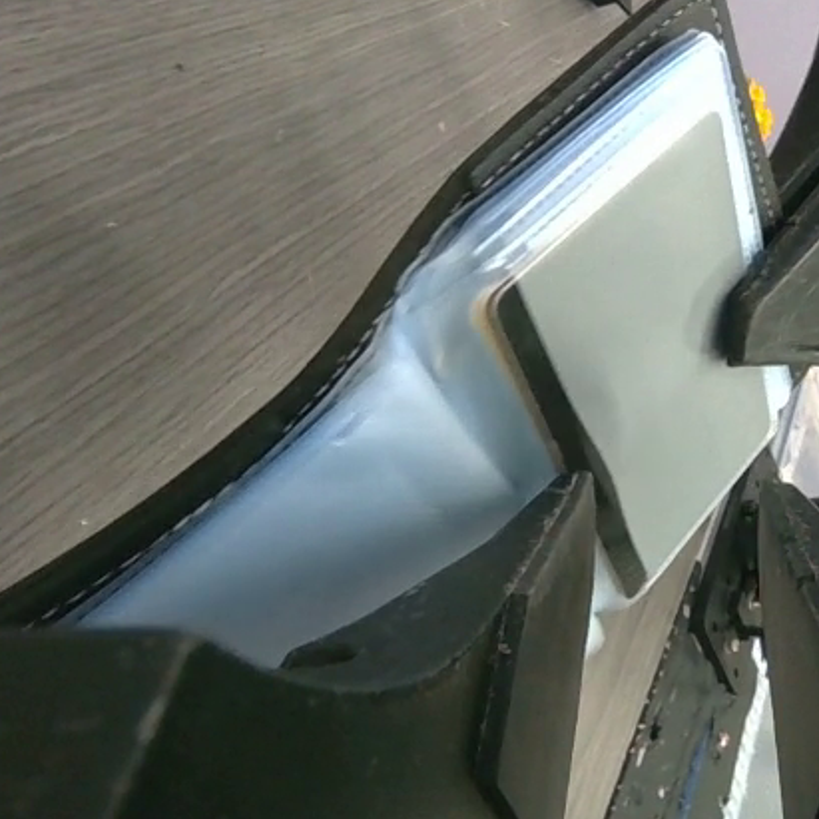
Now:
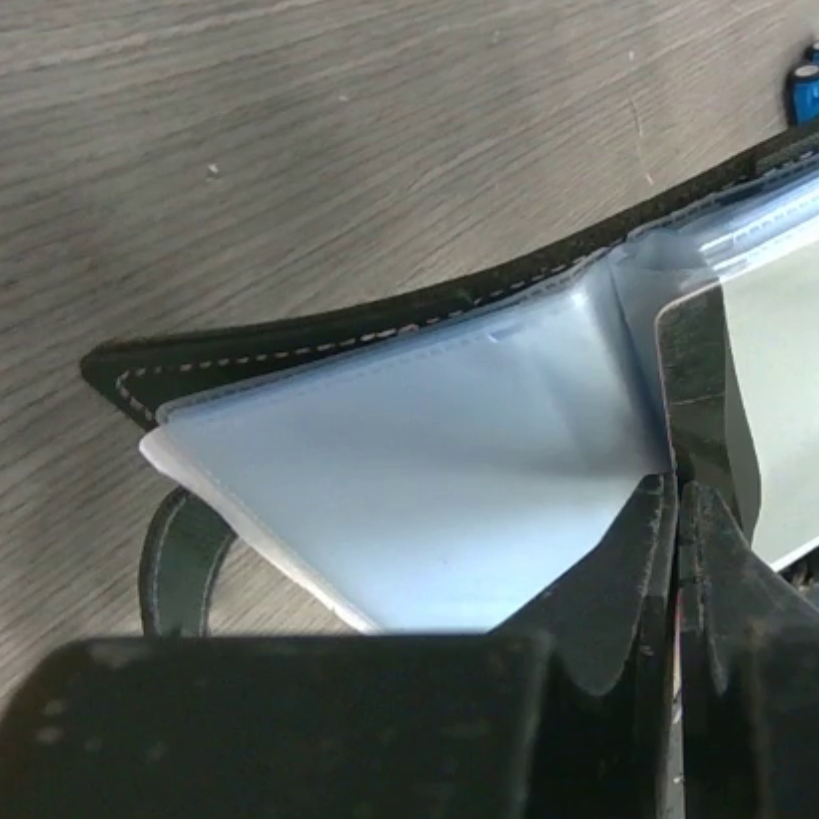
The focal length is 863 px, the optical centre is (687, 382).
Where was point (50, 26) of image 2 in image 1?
out of view
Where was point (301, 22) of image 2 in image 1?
[48, 161]
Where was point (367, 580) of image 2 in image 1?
hidden
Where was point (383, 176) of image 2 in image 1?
[173, 290]
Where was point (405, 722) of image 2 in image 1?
on the gripper
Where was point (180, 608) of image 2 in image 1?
hidden
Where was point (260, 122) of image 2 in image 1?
[17, 264]
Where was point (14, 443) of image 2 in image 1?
out of view
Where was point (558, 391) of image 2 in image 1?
moved
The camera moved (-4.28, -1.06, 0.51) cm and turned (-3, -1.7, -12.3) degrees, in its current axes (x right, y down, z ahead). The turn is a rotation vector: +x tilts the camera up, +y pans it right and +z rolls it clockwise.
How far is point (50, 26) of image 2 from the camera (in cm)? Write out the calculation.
Match in image 1: out of view, so can't triangulate
Depth by eye: about 15.8 cm
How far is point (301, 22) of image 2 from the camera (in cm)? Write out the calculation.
Match in image 1: (48, 161)
Lens distortion: too large to triangulate
Depth by eye: about 20.9 cm
